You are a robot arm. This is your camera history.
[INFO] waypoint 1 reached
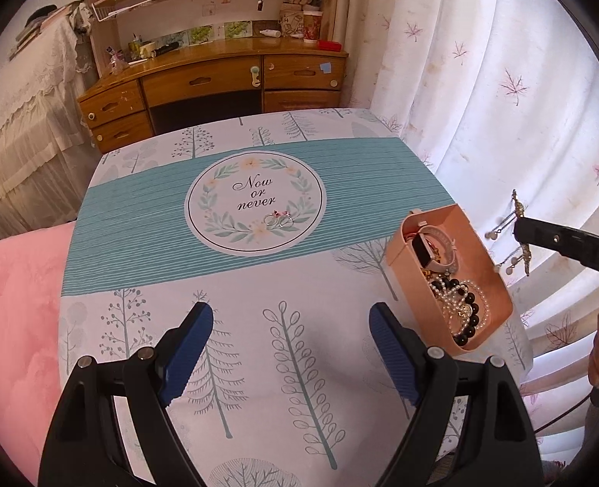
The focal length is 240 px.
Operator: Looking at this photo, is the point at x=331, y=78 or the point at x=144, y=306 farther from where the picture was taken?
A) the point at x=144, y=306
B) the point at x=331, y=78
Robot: B) the point at x=331, y=78
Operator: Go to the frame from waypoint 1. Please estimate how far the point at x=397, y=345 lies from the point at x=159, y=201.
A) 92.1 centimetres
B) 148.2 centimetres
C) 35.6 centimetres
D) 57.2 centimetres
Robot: C) 35.6 centimetres
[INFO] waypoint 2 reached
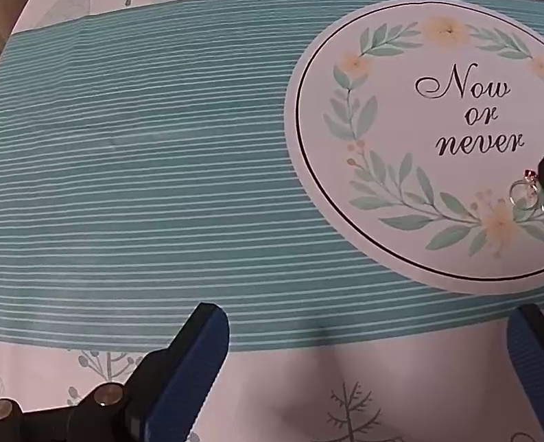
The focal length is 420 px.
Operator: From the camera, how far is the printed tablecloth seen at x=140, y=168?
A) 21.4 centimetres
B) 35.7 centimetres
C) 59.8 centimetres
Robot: A) 21.4 centimetres
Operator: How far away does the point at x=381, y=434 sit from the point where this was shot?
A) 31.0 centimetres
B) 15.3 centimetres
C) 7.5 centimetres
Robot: B) 15.3 centimetres
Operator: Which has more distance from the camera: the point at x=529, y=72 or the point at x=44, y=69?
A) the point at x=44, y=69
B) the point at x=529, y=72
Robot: A) the point at x=44, y=69
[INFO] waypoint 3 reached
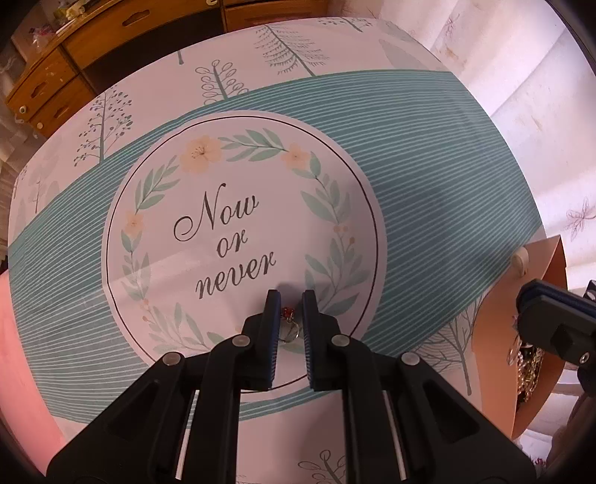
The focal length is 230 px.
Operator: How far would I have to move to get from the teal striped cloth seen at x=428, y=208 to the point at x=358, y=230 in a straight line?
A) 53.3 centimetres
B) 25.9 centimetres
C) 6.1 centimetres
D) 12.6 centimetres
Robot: C) 6.1 centimetres
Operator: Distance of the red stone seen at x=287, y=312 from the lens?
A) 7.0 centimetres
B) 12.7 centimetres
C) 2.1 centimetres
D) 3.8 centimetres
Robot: B) 12.7 centimetres
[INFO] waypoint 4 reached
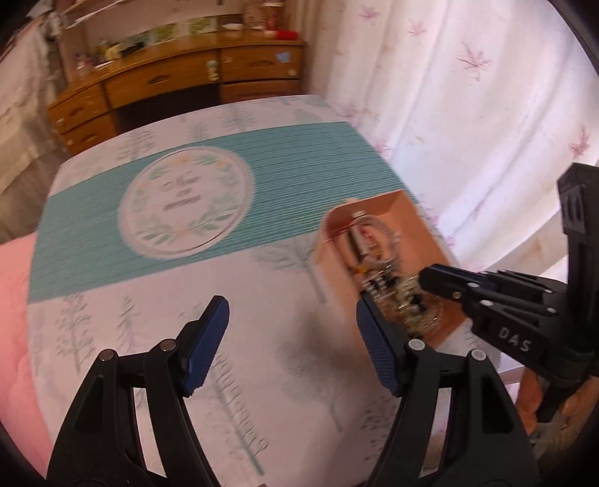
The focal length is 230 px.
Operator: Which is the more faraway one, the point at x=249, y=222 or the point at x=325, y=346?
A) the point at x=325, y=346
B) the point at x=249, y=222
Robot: B) the point at x=249, y=222
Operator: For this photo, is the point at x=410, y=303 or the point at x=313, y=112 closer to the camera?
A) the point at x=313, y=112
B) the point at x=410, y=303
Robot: B) the point at x=410, y=303
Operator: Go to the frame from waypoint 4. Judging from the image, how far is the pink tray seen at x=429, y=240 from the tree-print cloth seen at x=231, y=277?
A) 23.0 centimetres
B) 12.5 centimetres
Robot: A) 23.0 centimetres
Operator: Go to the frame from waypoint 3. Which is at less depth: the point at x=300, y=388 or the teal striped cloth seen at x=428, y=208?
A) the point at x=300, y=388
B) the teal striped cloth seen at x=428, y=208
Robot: A) the point at x=300, y=388
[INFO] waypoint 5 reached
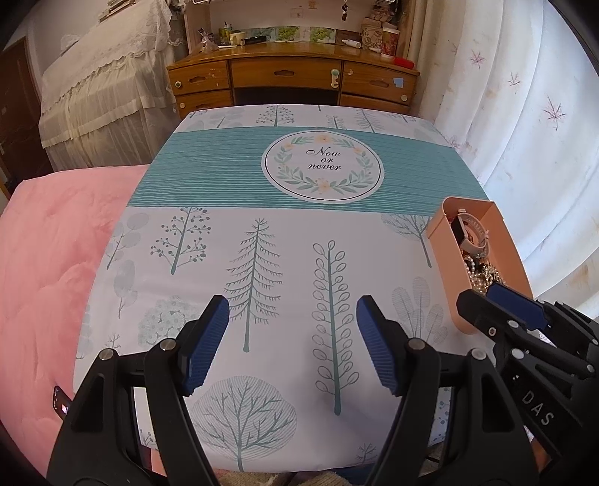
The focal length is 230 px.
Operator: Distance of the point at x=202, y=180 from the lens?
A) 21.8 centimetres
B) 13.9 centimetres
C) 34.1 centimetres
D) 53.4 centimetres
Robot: C) 34.1 centimetres
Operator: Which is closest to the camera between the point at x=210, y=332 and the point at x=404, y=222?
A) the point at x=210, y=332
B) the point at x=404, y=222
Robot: A) the point at x=210, y=332
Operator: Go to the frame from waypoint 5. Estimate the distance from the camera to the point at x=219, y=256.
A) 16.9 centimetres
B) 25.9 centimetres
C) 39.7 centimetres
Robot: B) 25.9 centimetres
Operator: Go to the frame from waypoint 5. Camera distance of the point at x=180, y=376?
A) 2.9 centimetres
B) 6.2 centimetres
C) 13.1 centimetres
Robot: B) 6.2 centimetres
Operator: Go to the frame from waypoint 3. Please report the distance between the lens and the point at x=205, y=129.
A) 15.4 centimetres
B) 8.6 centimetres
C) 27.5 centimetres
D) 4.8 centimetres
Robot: A) 15.4 centimetres
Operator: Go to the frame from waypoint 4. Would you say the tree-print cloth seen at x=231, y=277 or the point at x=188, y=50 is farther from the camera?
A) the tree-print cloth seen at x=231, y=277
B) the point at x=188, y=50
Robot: B) the point at x=188, y=50
